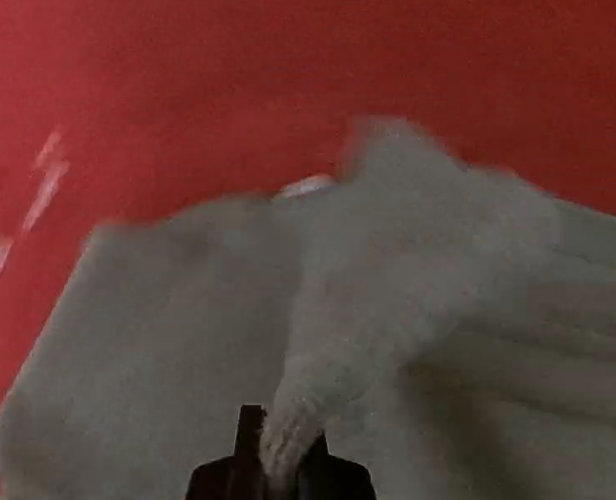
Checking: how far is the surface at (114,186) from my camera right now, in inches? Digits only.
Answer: 11.6
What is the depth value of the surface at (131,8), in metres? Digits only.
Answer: 0.188
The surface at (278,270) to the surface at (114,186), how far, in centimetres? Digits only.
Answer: 14.2
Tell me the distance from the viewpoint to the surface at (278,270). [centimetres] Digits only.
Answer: 21.2
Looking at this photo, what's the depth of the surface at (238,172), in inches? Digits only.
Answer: 9.1
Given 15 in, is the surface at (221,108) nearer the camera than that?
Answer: yep
